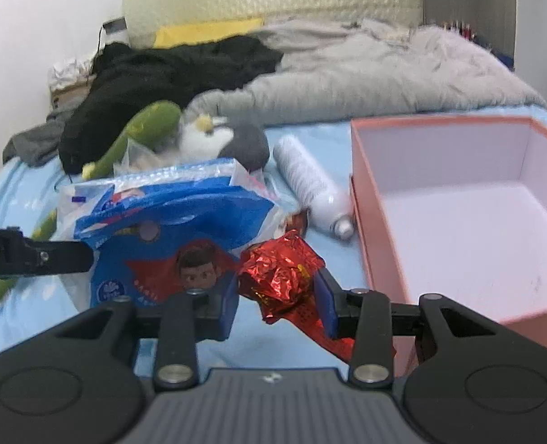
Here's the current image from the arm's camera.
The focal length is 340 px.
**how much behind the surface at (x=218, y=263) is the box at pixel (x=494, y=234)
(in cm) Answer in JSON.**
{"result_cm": 17}

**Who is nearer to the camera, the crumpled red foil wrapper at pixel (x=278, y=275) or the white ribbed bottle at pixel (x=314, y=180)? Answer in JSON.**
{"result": "crumpled red foil wrapper"}

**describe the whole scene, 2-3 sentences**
Black gripper parts fill the bottom of the view, with a crumpled shiny red piece just above them and a blue and white packet with a cartoon face to the left. A pink-sided bin with a pale interior stands on the right, and a white ribbed bottle lies near the middle. Behind are rounded green and grey items and dark and grey fabric, all on a light blue surface edged with a row of small whitish prongs.

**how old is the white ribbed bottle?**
Can't tell from the photo.

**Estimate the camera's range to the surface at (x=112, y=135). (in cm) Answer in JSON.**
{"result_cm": 67}

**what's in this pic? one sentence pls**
A black gripper is in front of a crumpled red piece and a blue and white packet, with a pink-sided open bin on the right and assorted items behind.

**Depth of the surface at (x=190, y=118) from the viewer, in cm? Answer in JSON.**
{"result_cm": 69}

